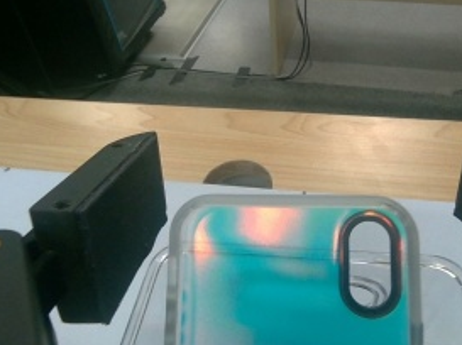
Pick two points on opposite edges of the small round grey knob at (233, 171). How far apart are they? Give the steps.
Real size ≈ 4.4 cm
Opposite edges: (211, 170), (270, 175)
Size in the image = √((270 - 211)² + (175 - 170)²) = 59 px
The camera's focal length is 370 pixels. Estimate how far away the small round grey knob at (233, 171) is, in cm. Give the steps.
Distance from the camera = focal length × real size / size in the image = 370 × 4.4 / 59 = 27.6 cm
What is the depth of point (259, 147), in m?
0.289
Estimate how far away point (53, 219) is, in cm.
6.6
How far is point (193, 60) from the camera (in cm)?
166.6
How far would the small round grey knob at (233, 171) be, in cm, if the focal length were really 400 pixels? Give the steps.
Distance from the camera = focal length × real size / size in the image = 400 × 4.4 / 59 = 29.8 cm
